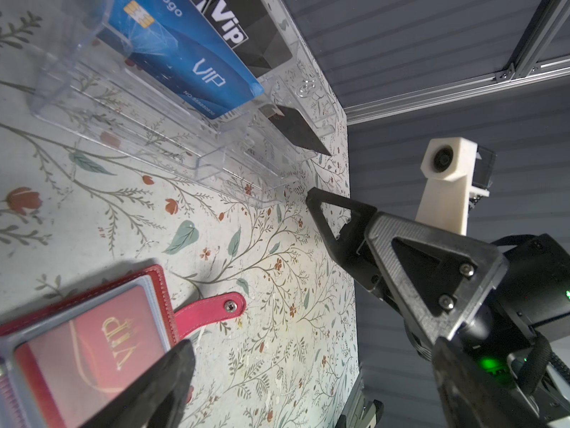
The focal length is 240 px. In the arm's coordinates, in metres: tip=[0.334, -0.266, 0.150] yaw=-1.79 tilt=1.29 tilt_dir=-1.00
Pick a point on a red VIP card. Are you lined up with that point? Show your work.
Red VIP card: at (80, 363)
Going straight down, the gripper lands at: (124, 331)
Gap right in the image ≈ -0.017 m
Gap up in the image ≈ -0.012 m
Image right, in the arm's axes = (cos(yaw), sin(yaw)) = (cos(-1.79), sin(-1.79)) = (-0.217, -0.976)
Image up, in the arm's axes = (-sin(yaw), cos(yaw)) = (0.976, -0.217)
Move = gap right × image right + gap up × image up = -0.017 × (-0.217, -0.976) + (-0.012) × (0.976, -0.217) = (-0.008, 0.019) m
Goal = tip + move = (0.334, -0.266) + (-0.008, 0.019) = (0.326, -0.247) m
Length of the move = √((-0.008)² + 0.019²) = 0.021 m
Lined up (within 0.02 m)? 0.021 ≥ 0.02, so no
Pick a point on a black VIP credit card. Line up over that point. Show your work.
Black VIP credit card: at (241, 21)
Going straight down, the gripper lands at: (124, 331)
Gap right in the image ≈ -0.009 m (as if seen from straight overhead; perspective puts the point's pixel right of the landing spot)
Gap up in the image ≈ 0.171 m
Image right, in the arm's axes = (cos(yaw), sin(yaw)) = (cos(-1.79), sin(-1.79)) = (-0.217, -0.976)
Image up, in the arm's axes = (-sin(yaw), cos(yaw)) = (0.976, -0.217)
Move = gap right × image right + gap up × image up = -0.009 × (-0.217, -0.976) + 0.171 × (0.976, -0.217) = (0.169, -0.028) m
Goal = tip + move = (0.334, -0.266) + (0.169, -0.028) = (0.503, -0.294) m
Length of the move = √(0.169² + (-0.028)²) = 0.171 m
Lined up to begin with (within 0.02 m)? 0.171 ≥ 0.02, so no
